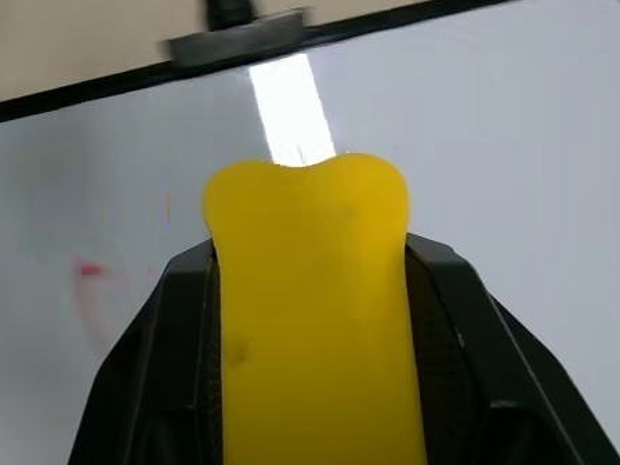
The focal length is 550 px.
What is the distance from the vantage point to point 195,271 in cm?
8.3

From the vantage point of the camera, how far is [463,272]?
8.2cm

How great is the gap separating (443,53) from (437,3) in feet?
0.044

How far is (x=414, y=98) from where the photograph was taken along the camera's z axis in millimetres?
125

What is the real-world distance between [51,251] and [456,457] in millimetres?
86

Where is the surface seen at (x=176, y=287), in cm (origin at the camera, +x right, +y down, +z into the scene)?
(-2.0, 0.8, 7.9)

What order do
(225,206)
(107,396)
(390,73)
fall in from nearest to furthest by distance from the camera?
(107,396) < (225,206) < (390,73)

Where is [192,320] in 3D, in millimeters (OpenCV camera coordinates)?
(-16, 12, 73)

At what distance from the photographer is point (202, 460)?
0.205ft

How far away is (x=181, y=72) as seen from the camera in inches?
4.68

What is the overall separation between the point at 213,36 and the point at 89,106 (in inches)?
1.25

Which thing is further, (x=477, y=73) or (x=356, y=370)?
(x=477, y=73)

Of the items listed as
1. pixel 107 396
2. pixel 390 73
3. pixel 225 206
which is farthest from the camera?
pixel 390 73

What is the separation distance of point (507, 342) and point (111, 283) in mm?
77

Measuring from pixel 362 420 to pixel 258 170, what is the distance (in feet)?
0.141

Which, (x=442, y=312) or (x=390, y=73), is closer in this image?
(x=442, y=312)

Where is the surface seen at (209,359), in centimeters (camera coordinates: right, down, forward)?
(-1.3, 1.6, 6.9)

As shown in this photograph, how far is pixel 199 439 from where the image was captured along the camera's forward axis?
0.061 metres

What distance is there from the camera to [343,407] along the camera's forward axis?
0.256ft

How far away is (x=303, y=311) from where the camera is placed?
84 mm

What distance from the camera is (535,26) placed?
0.131 metres

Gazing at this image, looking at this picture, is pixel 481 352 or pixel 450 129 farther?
pixel 450 129
